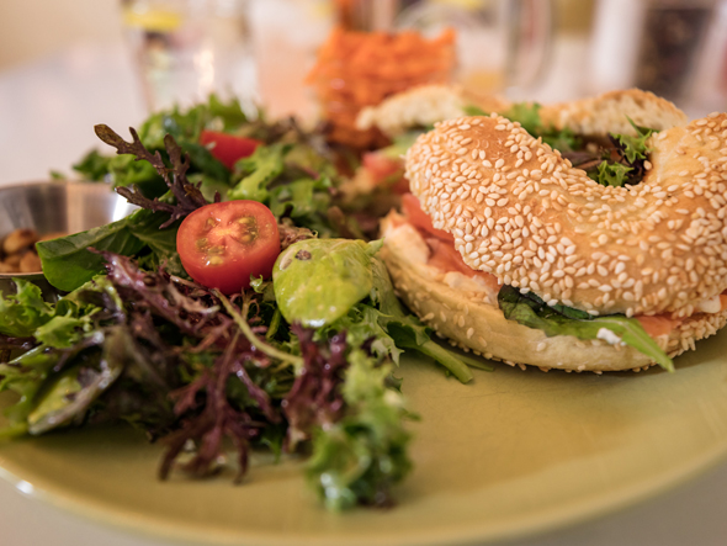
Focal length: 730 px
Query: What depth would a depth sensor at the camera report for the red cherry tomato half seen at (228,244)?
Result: 182 mm
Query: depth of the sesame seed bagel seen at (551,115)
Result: 221 mm
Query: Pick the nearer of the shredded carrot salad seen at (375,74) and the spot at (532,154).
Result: the spot at (532,154)
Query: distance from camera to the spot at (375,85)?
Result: 294 mm
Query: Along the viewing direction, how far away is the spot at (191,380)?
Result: 161 mm
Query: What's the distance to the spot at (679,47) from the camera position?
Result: 362 mm
